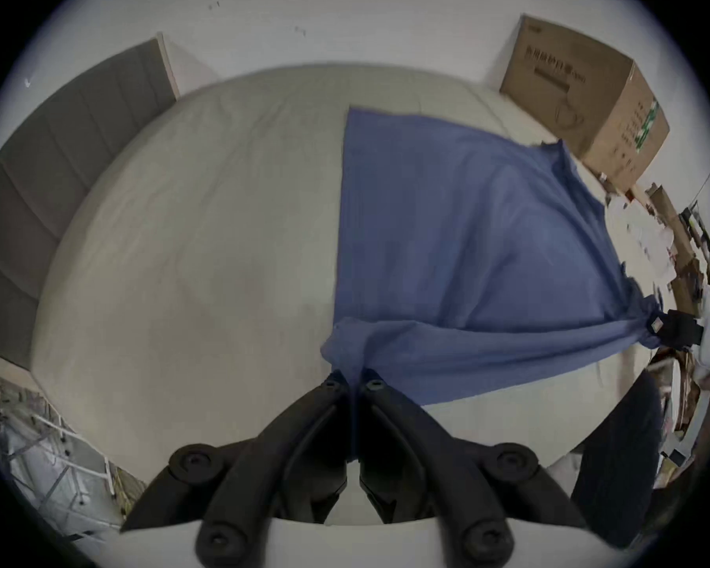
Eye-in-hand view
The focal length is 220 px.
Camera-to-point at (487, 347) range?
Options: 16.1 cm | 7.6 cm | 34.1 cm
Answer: 16.1 cm
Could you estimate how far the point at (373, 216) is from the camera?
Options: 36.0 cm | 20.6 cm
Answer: 20.6 cm
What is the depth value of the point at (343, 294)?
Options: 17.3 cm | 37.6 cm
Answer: 17.3 cm
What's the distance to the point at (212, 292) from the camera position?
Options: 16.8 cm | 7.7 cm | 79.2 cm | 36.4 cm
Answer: 16.8 cm
